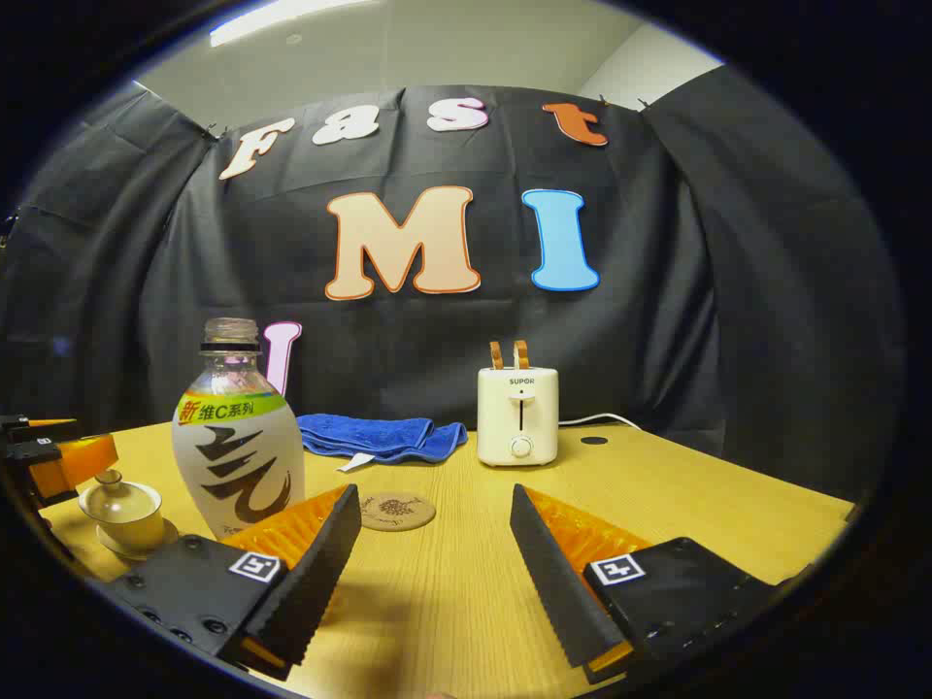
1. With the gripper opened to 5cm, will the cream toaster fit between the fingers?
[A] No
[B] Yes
A
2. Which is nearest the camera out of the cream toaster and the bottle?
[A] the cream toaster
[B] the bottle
B
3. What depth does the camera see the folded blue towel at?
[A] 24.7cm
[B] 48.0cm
B
